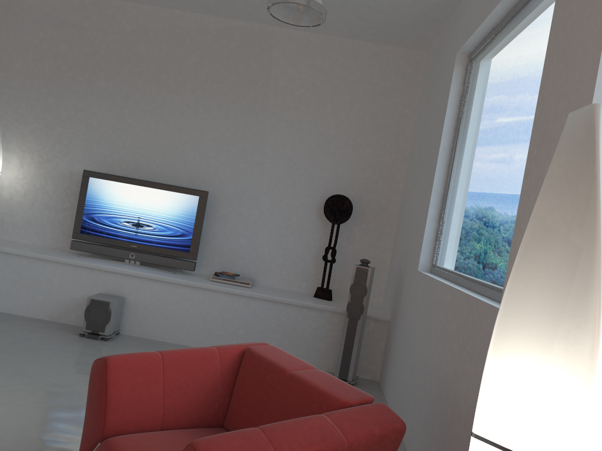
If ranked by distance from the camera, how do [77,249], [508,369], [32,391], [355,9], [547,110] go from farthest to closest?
[77,249] → [355,9] → [32,391] → [547,110] → [508,369]

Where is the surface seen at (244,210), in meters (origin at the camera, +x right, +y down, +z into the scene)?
(-0.63, -0.17, 5.80)

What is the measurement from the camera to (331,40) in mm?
5758

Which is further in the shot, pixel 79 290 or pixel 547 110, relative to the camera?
pixel 79 290

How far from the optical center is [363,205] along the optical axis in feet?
18.9

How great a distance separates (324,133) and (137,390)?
13.0 ft

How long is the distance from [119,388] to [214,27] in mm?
4545

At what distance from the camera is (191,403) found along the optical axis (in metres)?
2.50

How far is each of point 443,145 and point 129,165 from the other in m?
3.46

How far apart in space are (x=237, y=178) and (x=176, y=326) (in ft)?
5.66

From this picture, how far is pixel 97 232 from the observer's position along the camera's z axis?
18.3 feet

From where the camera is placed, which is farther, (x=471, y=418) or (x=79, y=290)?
(x=79, y=290)

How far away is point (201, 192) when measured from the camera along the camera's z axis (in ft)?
18.2

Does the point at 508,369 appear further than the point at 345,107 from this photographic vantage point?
No

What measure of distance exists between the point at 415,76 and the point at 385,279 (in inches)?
89.1

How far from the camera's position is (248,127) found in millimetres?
5789

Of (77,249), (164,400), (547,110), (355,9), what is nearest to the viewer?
(547,110)

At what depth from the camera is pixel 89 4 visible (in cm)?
582

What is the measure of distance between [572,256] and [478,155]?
2.71 metres

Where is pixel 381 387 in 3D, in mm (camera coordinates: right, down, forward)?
(764, 1541, 4960)

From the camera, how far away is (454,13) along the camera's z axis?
4634 millimetres

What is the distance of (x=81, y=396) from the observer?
3.54 meters

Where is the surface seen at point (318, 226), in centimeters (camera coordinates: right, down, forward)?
(19, 1, 578)
